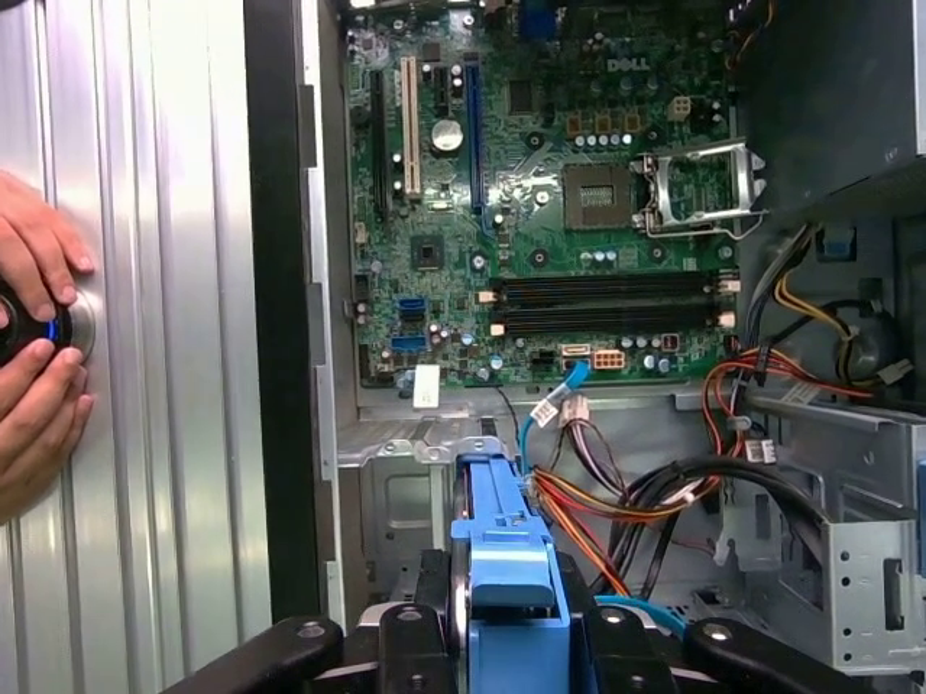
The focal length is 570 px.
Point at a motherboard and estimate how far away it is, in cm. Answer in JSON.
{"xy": [512, 126], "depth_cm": 36.4}
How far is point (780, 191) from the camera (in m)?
0.321
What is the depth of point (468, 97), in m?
0.361
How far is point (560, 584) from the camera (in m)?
0.127
